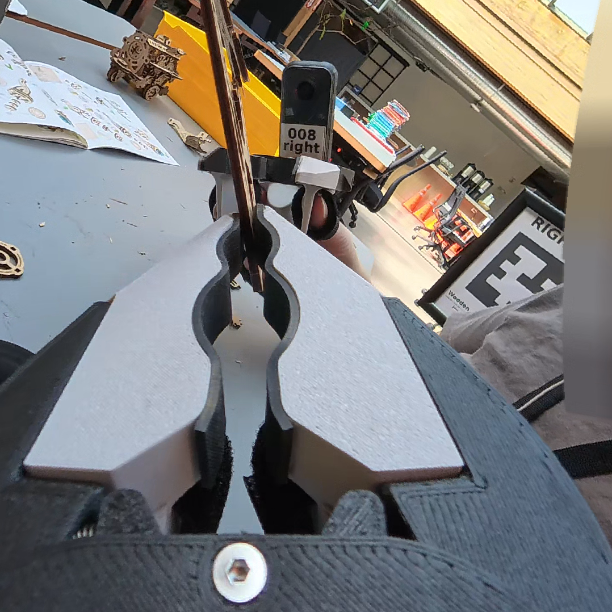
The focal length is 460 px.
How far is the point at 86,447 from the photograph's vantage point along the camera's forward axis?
6.7 cm

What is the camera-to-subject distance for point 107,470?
6.4cm

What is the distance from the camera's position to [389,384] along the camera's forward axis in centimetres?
8.1

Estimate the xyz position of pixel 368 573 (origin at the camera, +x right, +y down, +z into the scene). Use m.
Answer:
(0.006, 0.028, 0.055)

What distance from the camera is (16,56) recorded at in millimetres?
395

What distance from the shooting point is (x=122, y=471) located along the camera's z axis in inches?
2.54

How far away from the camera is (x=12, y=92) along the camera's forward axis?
35.1 cm

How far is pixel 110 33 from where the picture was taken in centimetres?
73.9

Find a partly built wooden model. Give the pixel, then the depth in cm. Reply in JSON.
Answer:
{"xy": [145, 62], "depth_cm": 57.5}

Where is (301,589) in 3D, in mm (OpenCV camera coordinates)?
(-1, 29, 53)

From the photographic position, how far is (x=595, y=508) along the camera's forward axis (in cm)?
26.8

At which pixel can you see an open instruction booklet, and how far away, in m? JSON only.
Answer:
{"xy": [3, 87], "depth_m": 0.346}
